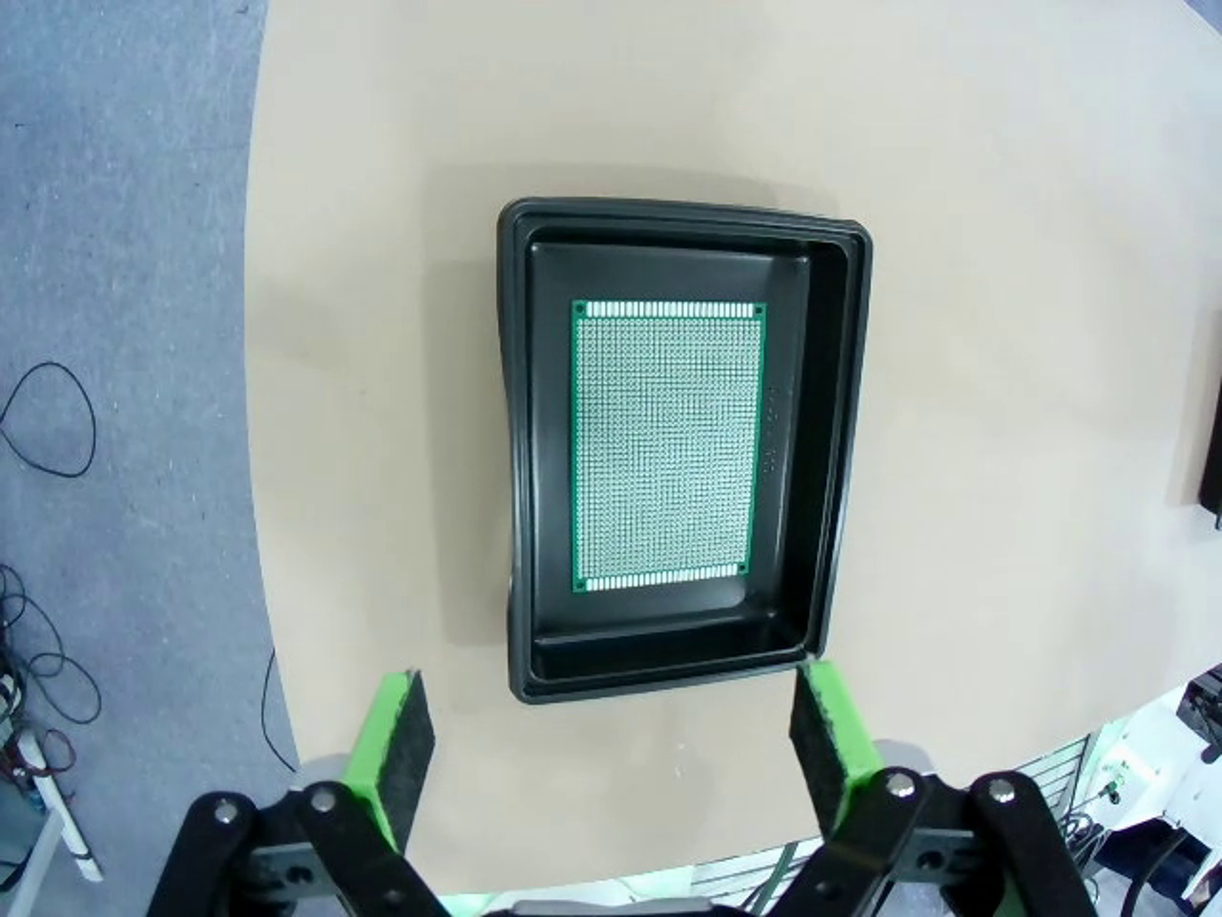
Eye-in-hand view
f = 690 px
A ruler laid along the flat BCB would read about 11.7 cm.
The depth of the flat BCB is 27.2 cm.
